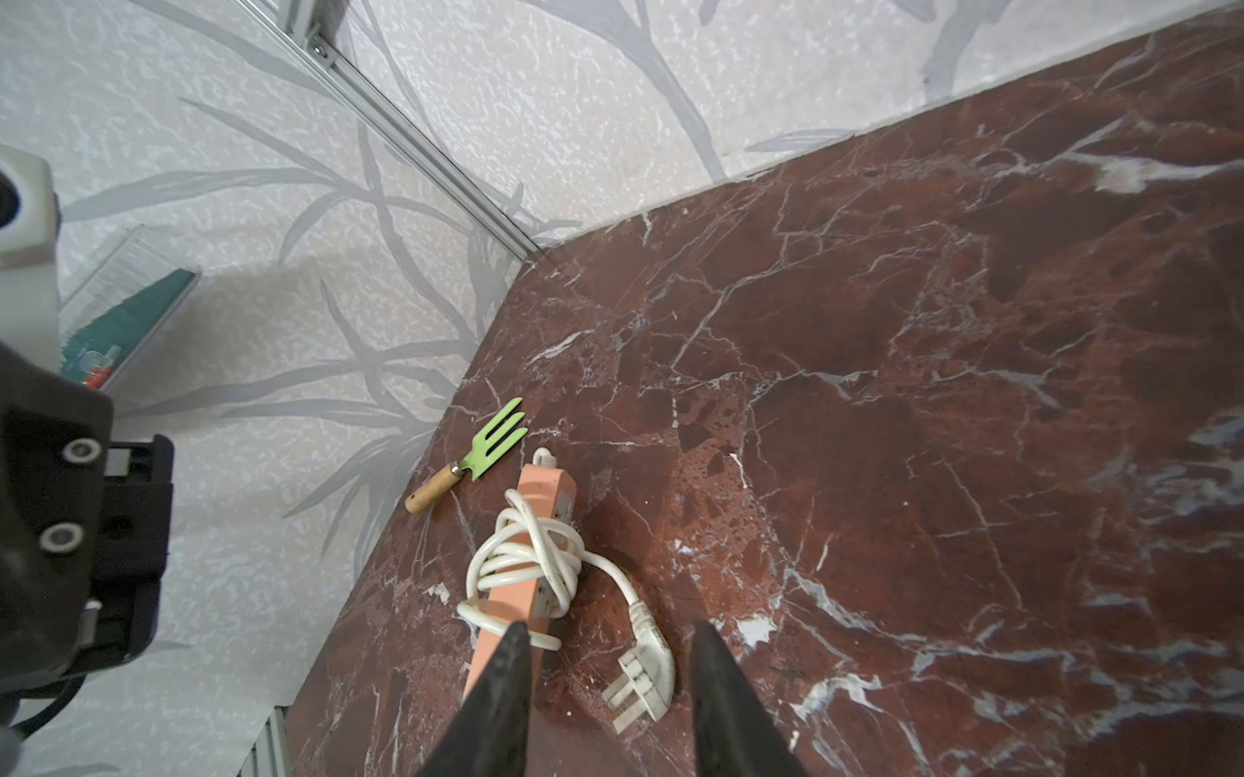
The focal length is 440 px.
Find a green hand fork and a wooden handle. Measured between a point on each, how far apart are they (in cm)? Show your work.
Green hand fork: pixel (499, 435), depth ≈ 51.6 cm
Wooden handle: pixel (429, 492), depth ≈ 53.2 cm
Difference in the image plane ≈ 11.0 cm
Depth difference = 53.2 − 51.6 = 1.6 cm
Straight-line distance = √(difference in the image plane² + depth difference²) = √(11.0² + 1.6²) = 11.1 cm
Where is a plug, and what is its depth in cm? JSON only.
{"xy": [645, 662], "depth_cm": 24.9}
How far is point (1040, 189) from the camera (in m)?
0.250
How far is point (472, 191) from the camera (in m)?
0.700
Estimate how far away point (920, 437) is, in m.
0.232
